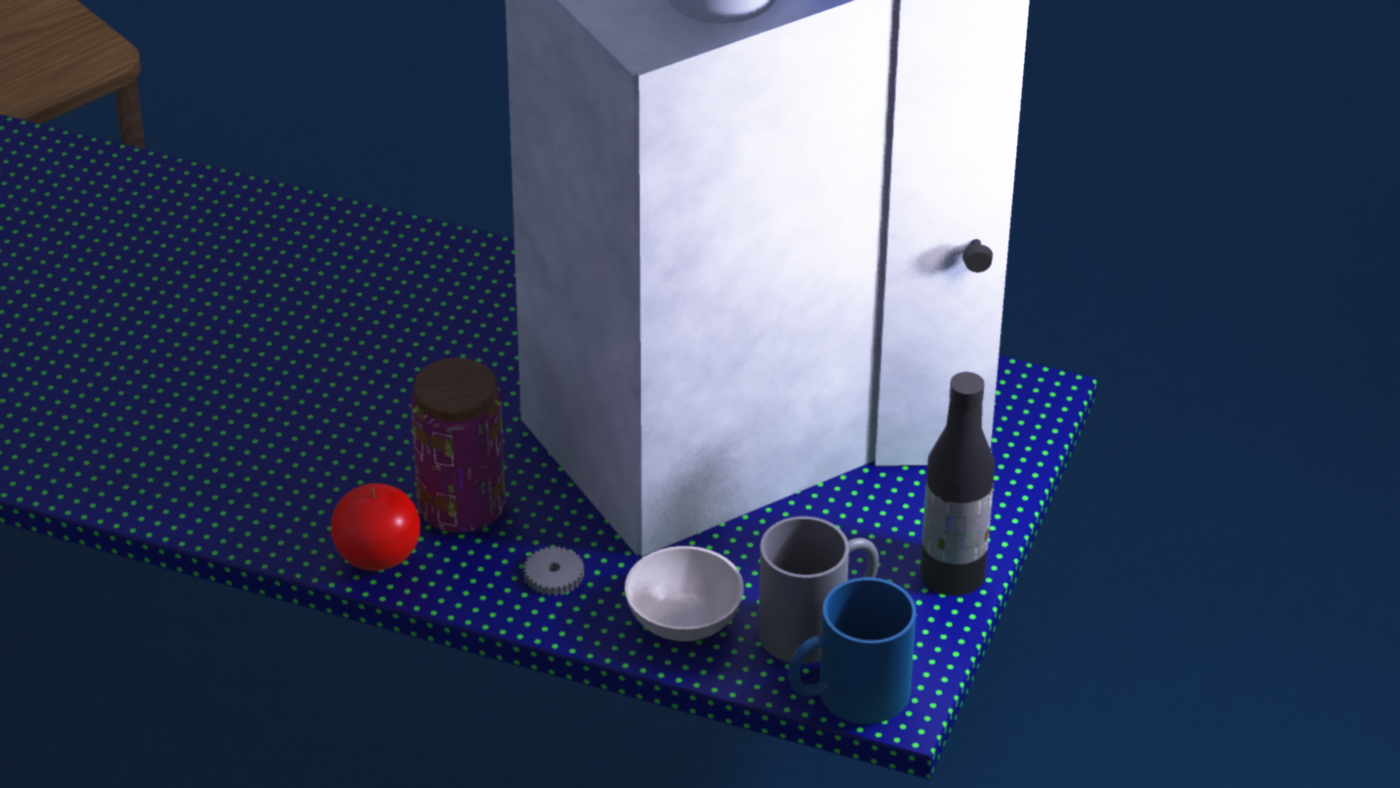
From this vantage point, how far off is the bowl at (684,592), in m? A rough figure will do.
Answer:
3.1 m.
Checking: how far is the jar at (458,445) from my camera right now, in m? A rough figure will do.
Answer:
3.1 m.
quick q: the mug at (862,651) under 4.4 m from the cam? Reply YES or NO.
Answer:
YES.
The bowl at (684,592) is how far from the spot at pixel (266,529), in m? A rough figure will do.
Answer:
0.4 m.
